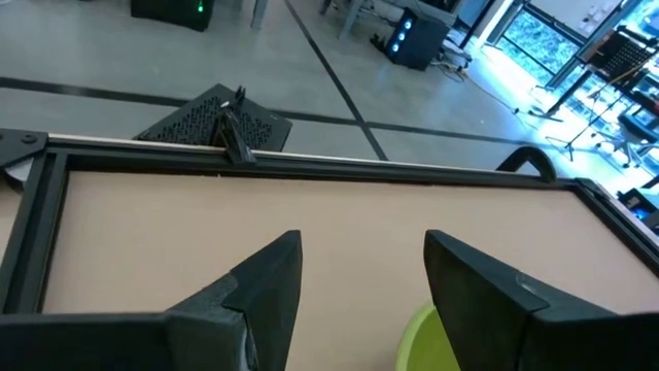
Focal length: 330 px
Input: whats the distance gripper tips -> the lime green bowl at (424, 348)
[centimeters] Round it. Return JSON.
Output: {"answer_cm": 16}
